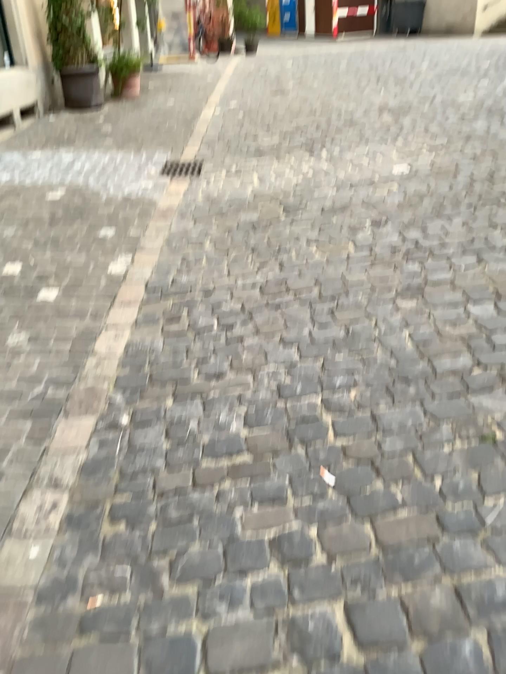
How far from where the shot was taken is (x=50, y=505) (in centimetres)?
187

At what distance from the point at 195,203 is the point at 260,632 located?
136 inches

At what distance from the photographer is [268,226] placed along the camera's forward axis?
3.83m

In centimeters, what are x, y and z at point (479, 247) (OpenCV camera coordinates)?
(130, -51, 324)

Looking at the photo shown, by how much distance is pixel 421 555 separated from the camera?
1.59m

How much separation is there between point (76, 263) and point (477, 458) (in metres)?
2.56

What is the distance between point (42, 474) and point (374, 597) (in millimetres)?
1197

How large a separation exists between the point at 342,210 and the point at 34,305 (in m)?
2.16

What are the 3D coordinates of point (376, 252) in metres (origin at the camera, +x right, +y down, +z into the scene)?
(0.73, -0.49, 3.31)

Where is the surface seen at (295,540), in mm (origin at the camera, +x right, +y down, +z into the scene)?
(123, 613, 1678)

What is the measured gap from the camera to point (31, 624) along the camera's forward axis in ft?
5.00

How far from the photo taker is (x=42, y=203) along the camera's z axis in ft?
14.4

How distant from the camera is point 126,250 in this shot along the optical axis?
3.61 meters

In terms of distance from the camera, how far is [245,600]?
153cm

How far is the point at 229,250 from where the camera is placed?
11.7 ft

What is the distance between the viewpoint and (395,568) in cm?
156

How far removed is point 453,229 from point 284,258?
109cm

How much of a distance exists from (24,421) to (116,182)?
3125 millimetres
